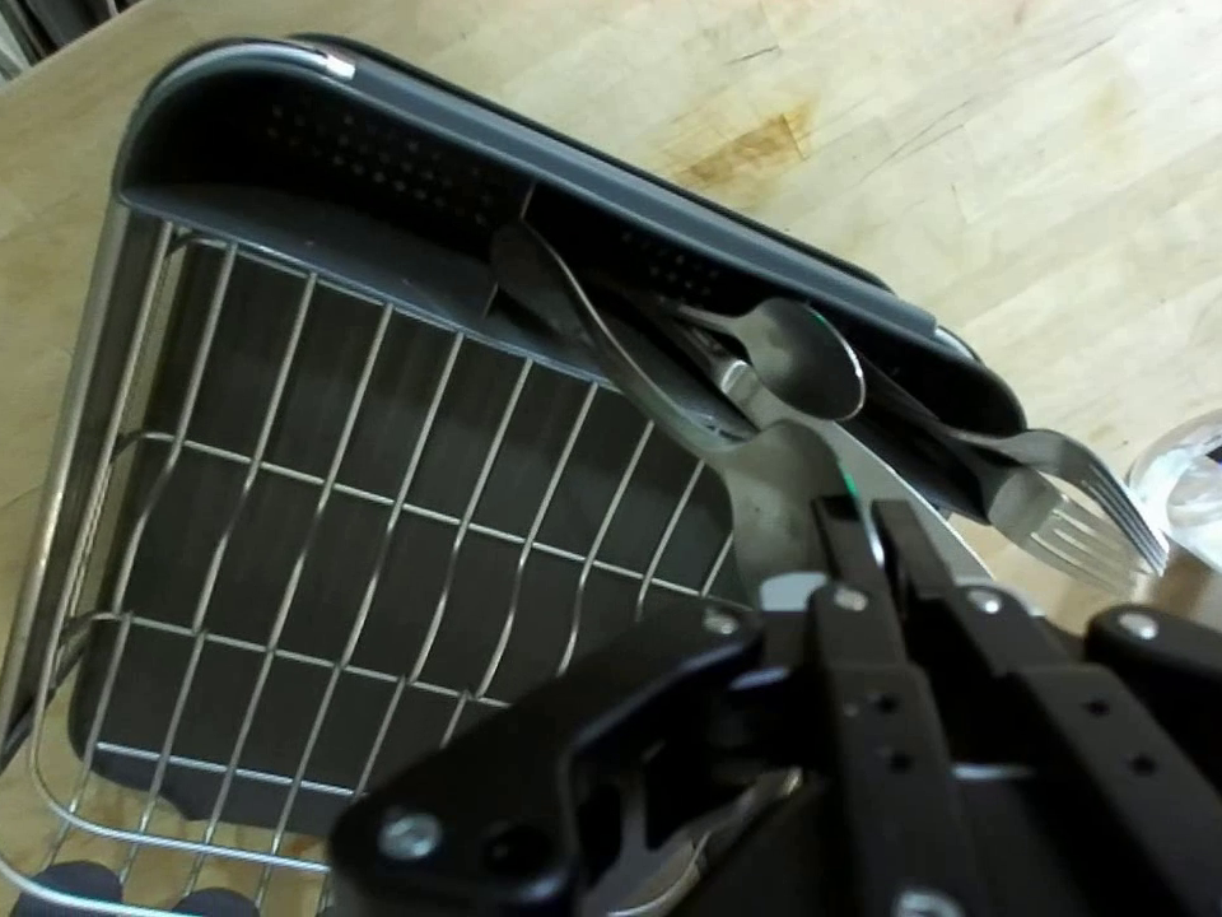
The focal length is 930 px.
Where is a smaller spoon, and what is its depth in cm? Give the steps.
Pixel: (805, 358)
Edges: (752, 367), (804, 303)
Apparent span = √((804 - 752)² + (367 - 303)²) = 82 px
Actual span ≈ 2.6 cm
Depth = focal length · actual span / apparent span = 930 · 2.6 / 82 = 29.5 cm
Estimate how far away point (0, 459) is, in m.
0.427
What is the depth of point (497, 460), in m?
0.418
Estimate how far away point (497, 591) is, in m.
0.442
